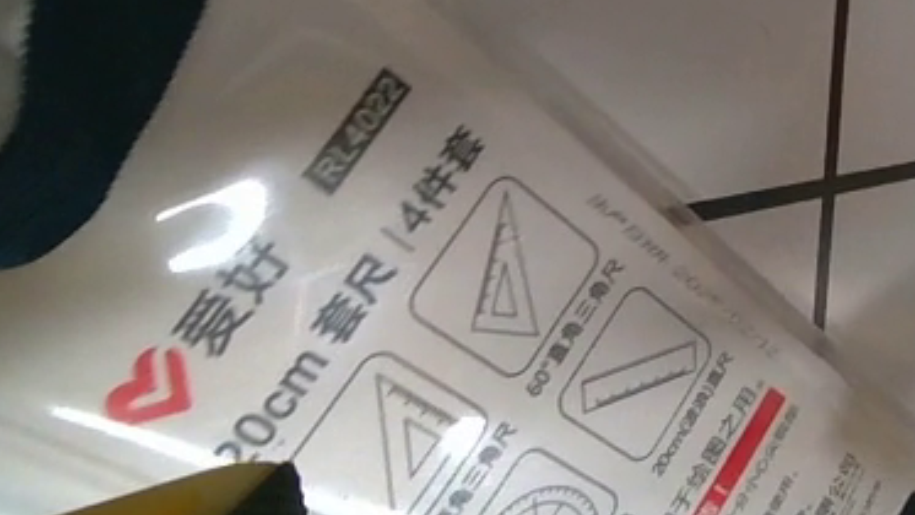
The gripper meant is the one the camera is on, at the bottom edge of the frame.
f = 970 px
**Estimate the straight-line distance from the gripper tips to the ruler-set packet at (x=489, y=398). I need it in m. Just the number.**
0.060

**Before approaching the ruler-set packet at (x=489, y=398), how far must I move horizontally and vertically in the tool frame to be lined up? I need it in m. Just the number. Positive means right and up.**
-0.019, -0.028

